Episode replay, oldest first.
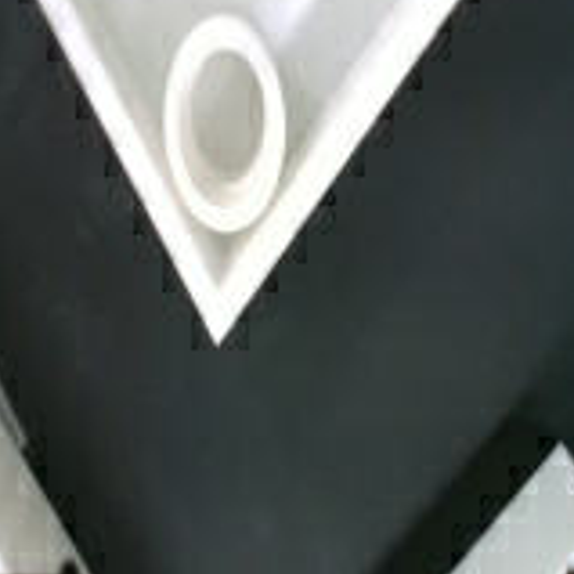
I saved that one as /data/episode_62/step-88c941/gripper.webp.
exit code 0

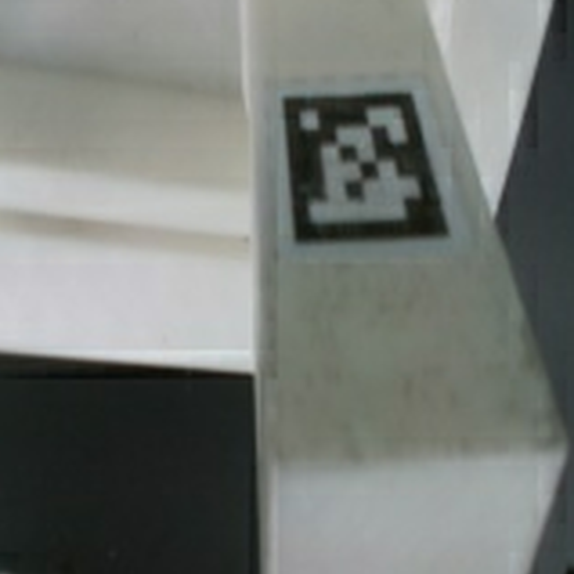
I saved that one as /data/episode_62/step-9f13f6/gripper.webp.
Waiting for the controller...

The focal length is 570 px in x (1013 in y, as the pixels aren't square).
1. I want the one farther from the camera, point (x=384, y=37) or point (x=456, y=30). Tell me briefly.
Point (x=456, y=30), I'd say.
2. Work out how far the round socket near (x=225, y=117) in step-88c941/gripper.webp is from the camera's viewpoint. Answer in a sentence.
Its depth is about 18.1 centimeters.
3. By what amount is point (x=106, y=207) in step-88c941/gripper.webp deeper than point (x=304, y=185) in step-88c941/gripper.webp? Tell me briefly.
2.9 centimeters behind.
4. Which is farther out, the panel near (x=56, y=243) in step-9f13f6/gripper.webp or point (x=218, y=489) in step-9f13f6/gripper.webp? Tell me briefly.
Farther: point (x=218, y=489) in step-9f13f6/gripper.webp
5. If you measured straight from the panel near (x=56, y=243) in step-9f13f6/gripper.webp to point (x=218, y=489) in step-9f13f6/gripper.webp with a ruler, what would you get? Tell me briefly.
Roughly 10.3 centimeters.
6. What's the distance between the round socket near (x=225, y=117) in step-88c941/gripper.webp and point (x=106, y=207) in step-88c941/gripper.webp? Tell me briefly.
Just about 4.2 centimeters.
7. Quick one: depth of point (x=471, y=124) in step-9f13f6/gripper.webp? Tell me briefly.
Depth: 13.0 centimeters.
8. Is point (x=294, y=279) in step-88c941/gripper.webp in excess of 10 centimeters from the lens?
yes
